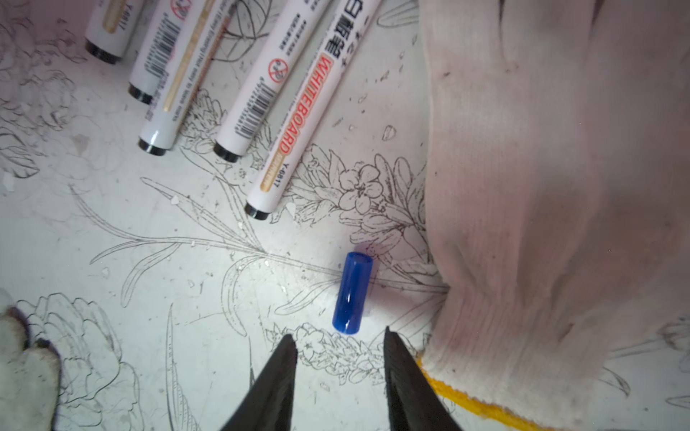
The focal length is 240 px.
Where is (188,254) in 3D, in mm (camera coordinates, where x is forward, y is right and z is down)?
(140, -87, 23)

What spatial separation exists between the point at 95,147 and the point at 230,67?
0.320ft

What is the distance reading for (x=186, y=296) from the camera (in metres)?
0.145

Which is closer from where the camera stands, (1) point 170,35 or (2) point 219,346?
(1) point 170,35

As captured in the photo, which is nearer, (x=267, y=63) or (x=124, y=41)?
(x=267, y=63)

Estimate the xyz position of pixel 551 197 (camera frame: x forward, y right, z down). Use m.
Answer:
(0.094, 0.083, -0.005)

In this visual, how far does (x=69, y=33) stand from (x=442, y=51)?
19.5 cm

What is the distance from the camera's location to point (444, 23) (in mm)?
95

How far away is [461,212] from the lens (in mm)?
103

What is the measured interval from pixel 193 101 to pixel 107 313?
0.475ft

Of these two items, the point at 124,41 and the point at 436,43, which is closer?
the point at 436,43

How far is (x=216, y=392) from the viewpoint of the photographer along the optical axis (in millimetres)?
153

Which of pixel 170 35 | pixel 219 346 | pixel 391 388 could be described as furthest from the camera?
pixel 219 346

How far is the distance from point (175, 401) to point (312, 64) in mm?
209

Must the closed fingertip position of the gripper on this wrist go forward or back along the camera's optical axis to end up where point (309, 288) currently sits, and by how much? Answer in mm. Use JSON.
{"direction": "forward", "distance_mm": 33}

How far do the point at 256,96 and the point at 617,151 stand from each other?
0.458 ft

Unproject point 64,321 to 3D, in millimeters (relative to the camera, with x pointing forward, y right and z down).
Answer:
(171, -194, 73)

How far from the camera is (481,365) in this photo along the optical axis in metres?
0.111

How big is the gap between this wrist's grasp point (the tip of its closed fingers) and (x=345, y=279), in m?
0.027

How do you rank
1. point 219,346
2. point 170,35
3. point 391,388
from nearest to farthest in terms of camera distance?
point 391,388
point 170,35
point 219,346

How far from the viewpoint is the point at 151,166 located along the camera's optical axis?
0.135m

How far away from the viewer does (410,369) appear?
0.074 meters

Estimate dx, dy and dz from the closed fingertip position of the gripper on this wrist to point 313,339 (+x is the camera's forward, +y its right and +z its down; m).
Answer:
(0.037, -0.014, 0.015)

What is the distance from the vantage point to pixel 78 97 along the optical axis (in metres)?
0.138

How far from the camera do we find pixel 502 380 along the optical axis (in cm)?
11.0

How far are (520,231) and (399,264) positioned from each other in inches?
2.02

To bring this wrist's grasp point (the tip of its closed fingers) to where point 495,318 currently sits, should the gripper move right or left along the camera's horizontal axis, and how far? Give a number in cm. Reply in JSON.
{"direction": "right", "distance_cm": 6.7}
